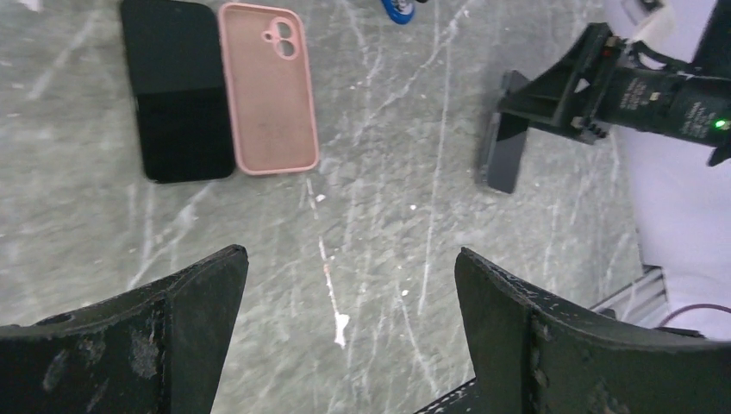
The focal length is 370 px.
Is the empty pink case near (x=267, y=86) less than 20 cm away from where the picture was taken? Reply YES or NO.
NO
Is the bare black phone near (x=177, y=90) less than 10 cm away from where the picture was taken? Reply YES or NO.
NO
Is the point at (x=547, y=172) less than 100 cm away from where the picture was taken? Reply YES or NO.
YES
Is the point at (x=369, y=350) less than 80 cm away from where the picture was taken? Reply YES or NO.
YES
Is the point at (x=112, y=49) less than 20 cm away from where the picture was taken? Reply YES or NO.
NO
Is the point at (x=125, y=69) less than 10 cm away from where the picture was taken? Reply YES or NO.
NO
